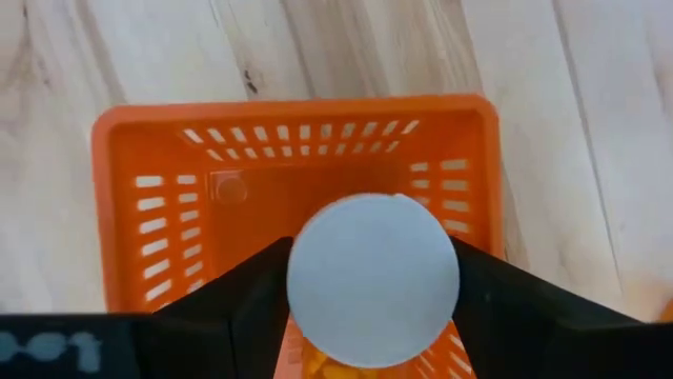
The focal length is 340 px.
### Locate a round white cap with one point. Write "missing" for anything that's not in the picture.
(374, 276)

